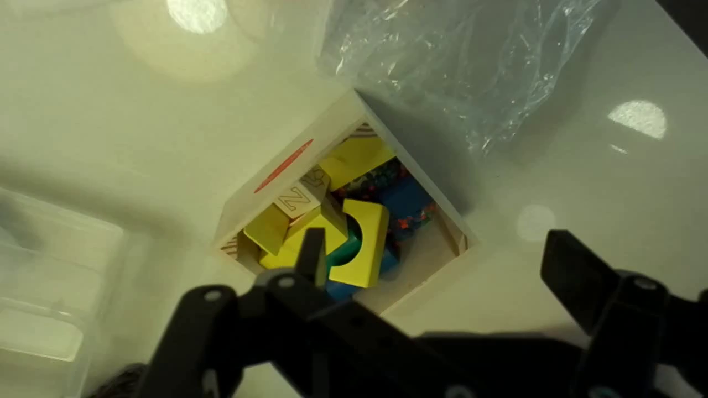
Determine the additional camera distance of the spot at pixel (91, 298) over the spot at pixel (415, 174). 7.8 cm
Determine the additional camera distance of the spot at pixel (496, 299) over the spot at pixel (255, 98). 12.0 cm
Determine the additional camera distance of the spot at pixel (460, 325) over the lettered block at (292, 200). 13.3 cm
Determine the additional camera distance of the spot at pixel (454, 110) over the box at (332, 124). 4.5 cm
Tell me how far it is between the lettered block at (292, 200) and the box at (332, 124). 5.9 cm
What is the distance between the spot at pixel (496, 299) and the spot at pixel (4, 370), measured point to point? 44.4 cm
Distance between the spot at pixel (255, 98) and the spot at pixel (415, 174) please 12.1 cm
